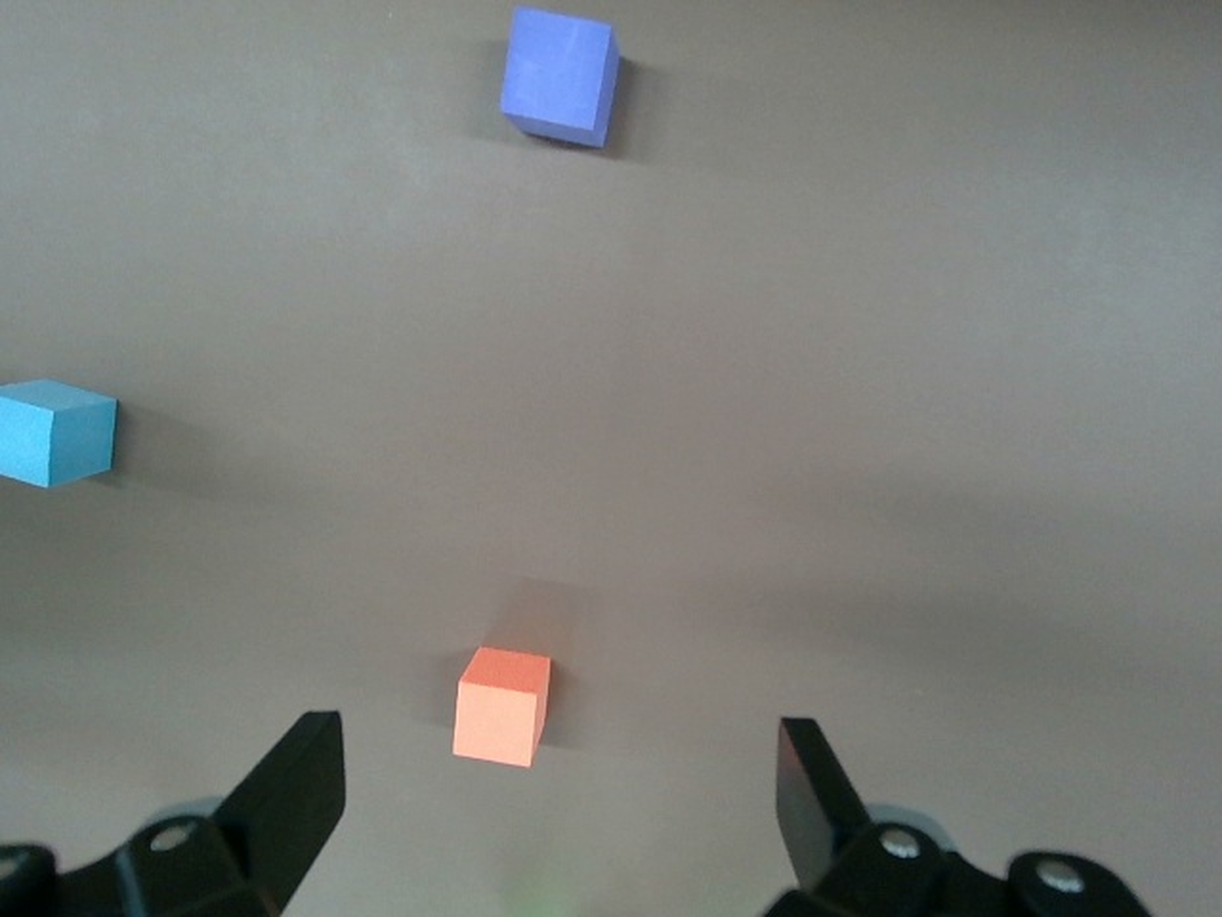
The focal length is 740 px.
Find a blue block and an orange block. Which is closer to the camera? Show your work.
Blue block: pixel (562, 65), depth ≈ 44.2 cm
Orange block: pixel (503, 686), depth ≈ 55.2 cm
Compare the depths: 44.2 < 55.2
Closer: blue block
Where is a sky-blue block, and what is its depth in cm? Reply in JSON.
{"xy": [58, 428], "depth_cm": 52.8}
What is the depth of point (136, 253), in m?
0.55
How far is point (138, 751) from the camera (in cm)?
65.7
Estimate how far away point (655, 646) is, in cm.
59.0
